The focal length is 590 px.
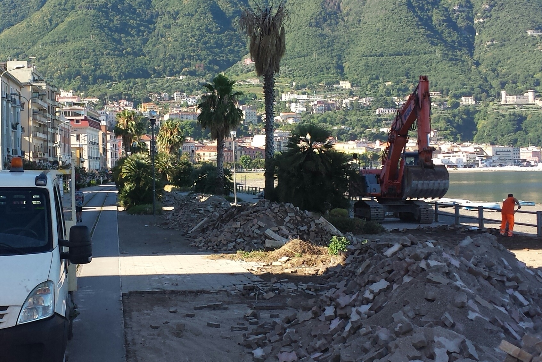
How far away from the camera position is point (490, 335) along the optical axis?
6.17 metres

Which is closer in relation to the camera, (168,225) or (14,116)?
(168,225)

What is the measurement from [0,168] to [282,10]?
51.0ft

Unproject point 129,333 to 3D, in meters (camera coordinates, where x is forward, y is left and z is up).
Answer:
(8.53, 2.06, -2.22)

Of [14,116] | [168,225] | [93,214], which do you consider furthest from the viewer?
[14,116]

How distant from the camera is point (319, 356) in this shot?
670 centimetres

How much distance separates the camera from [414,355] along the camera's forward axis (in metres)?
5.61

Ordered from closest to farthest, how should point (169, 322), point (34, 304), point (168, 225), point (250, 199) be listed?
1. point (34, 304)
2. point (169, 322)
3. point (168, 225)
4. point (250, 199)

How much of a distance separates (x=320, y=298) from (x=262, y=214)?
1031 centimetres

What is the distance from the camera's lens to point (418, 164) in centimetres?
2508

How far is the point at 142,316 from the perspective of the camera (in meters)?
9.62

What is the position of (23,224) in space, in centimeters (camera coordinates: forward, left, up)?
(625, 263, -46)

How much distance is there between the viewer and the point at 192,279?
1297 centimetres

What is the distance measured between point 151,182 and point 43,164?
580 inches

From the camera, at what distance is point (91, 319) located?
9.37 m

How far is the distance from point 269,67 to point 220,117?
457 inches

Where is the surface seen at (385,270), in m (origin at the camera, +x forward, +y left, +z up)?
(8.02, -1.57, -1.22)

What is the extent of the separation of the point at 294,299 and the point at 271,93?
19.8 metres

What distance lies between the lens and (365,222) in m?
22.4

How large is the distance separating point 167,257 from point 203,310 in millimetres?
6981

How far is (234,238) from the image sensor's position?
18.1 meters

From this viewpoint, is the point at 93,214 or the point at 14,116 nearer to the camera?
the point at 93,214

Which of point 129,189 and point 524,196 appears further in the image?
point 524,196
